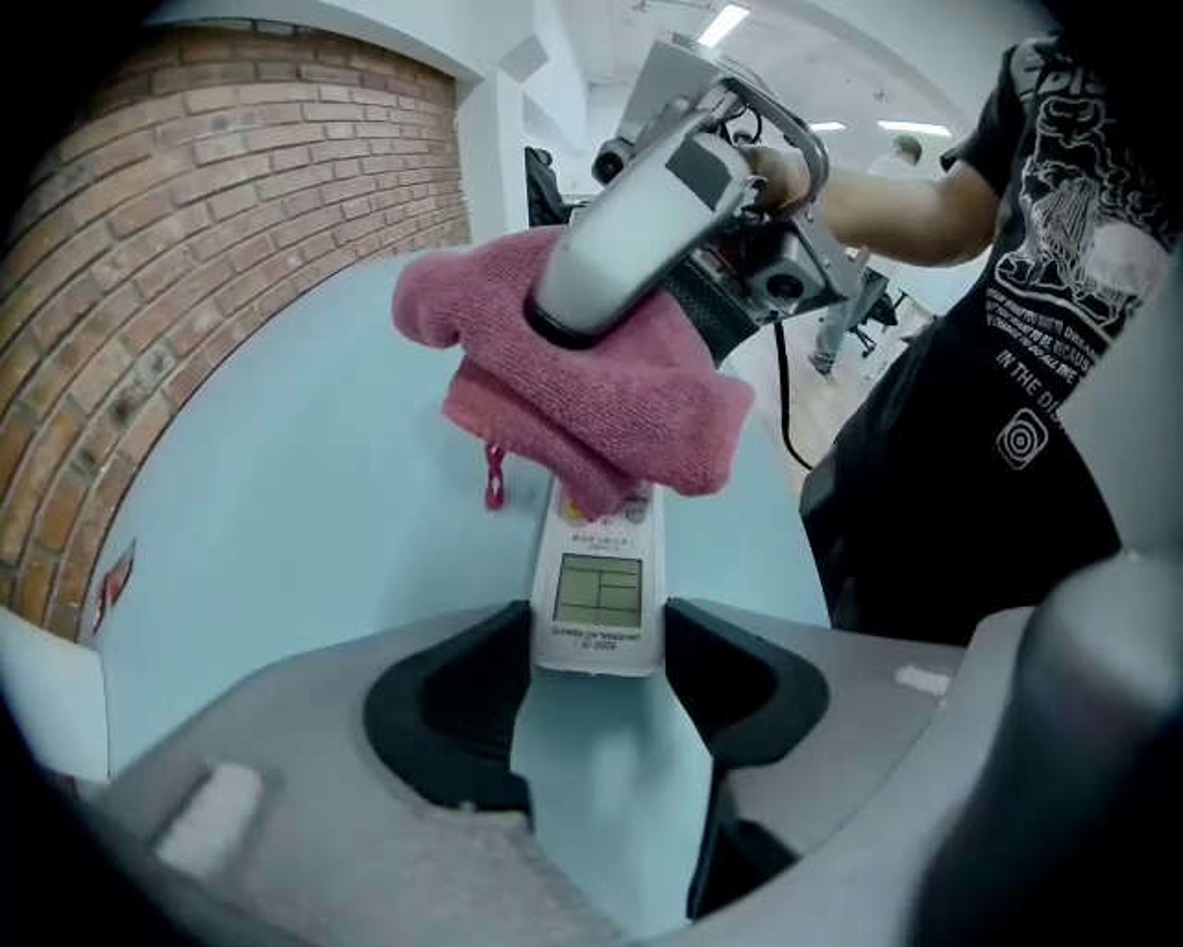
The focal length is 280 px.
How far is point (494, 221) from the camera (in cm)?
104.8
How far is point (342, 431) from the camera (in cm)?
14.9
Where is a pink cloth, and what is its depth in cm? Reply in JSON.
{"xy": [621, 413], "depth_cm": 8.7}
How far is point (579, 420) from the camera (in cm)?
8.8
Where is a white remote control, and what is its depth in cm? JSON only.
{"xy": [597, 600], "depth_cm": 7.1}
